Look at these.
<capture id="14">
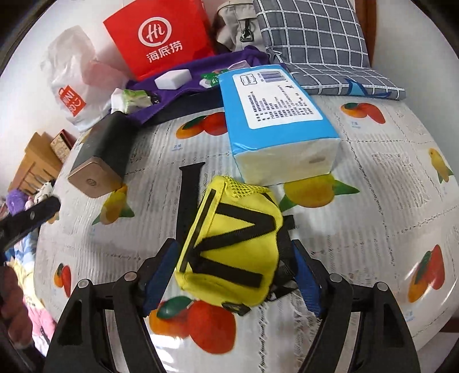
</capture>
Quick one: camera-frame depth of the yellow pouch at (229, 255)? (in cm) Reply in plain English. 13 cm from the camera.
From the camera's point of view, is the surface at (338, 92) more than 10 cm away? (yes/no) Yes.
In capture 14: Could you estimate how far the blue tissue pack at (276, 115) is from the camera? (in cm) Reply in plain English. About 13 cm.
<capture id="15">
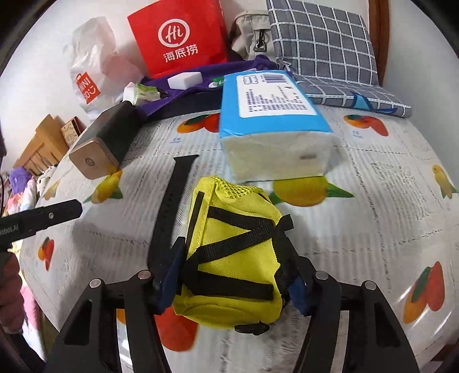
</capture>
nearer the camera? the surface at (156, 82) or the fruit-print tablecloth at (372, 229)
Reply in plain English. I'd say the fruit-print tablecloth at (372, 229).
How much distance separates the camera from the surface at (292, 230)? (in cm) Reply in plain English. It's about 13 cm away.
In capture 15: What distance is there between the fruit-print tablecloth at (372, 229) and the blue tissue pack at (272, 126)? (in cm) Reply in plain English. Roughly 12 cm.
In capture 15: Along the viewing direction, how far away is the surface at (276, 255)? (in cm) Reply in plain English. I'd say 10 cm.
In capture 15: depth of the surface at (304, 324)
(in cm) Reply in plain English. About 9 cm from the camera.
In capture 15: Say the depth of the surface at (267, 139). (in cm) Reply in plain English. Estimated at 12 cm.
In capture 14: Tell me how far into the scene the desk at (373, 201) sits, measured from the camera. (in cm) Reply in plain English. 13 cm, roughly.
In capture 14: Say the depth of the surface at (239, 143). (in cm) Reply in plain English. That's 13 cm.
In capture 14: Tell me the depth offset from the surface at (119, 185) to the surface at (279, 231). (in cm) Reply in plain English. Around -8 cm, I think.
